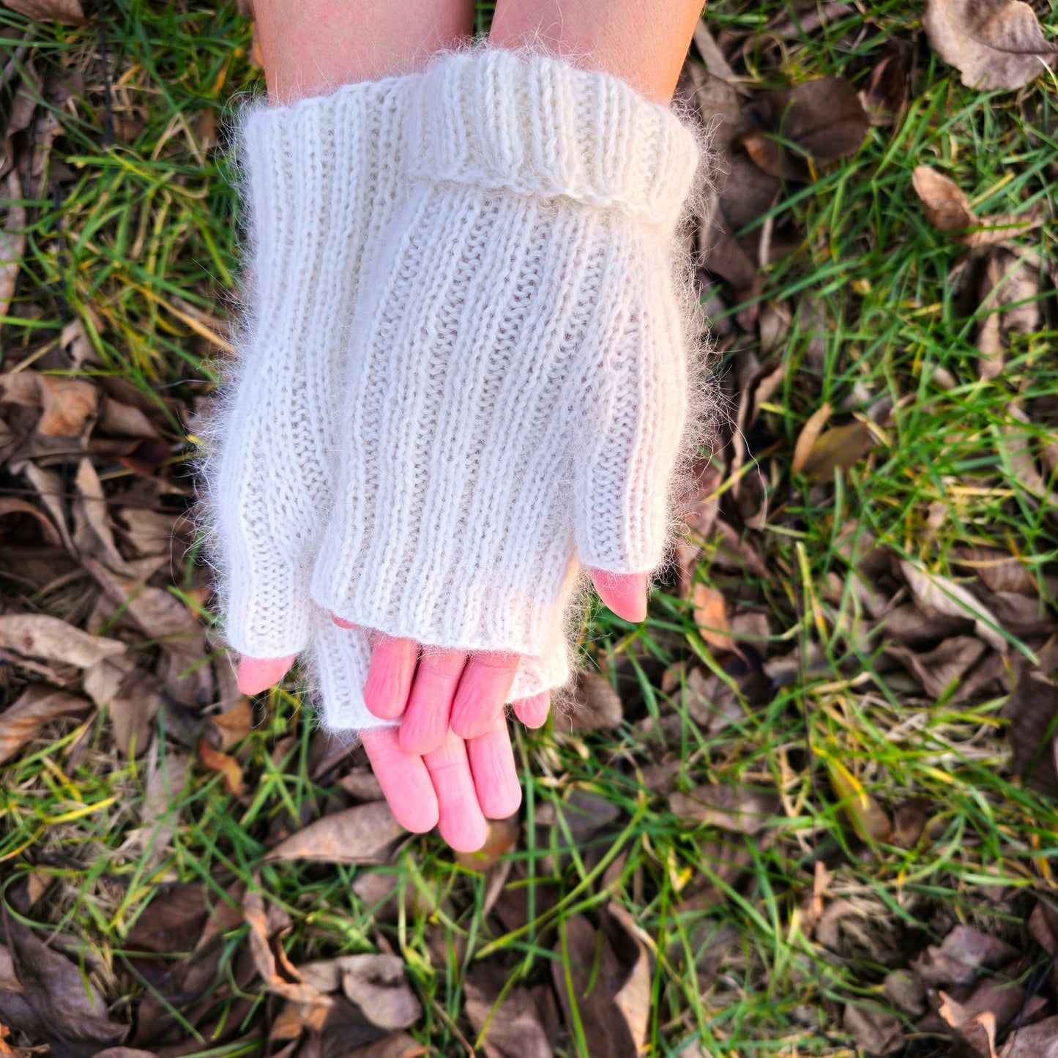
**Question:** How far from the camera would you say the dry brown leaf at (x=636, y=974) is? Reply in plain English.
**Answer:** The estimated depth of the dry brown leaf at (x=636, y=974) from the camera is 390 mm.

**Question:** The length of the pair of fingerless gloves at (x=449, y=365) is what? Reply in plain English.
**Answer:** The actual length of the pair of fingerless gloves at (x=449, y=365) is close to 206 mm.

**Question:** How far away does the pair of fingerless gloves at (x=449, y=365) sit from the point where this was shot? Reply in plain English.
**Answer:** Seen from the camera, the pair of fingerless gloves at (x=449, y=365) lies at a depth of 315 mm.

